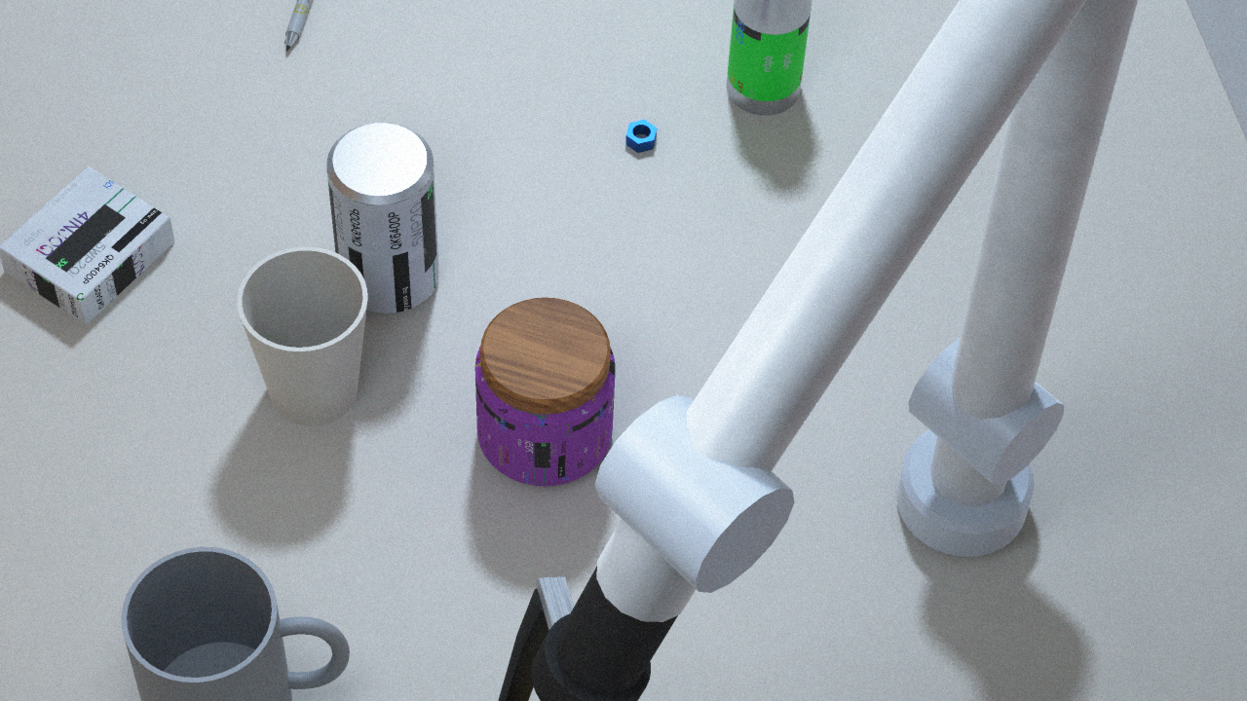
Query: I need to know: is the jar @ 545,391 nearer the camera than the nut @ 641,129 is?
Result: Yes
Query: I need to know: is the surface at 364,367 nearer the camera than the surface at 212,678 is?
Result: No
Query: Range to the can @ 386,213?
Result: It's about 5.1ft away.
Query: How far does the surface at 227,511 lie from the point of view of this shot?
Result: The depth is 5.1ft.
Query: In this picture, how far from the camera is the box @ 87,244?
Result: It's roughly 5.4ft from the lens.
Query: How far into the scene is the surface at 510,613, counting from the camera?
Result: Looks like 5.0ft.
Query: Any idea how far the jar @ 545,391 is from the nut @ 641,129?
Result: Just about 1.0ft.
Query: Find the distance between the surface at 288,328 and the camera.
Result: 5.3ft or so.
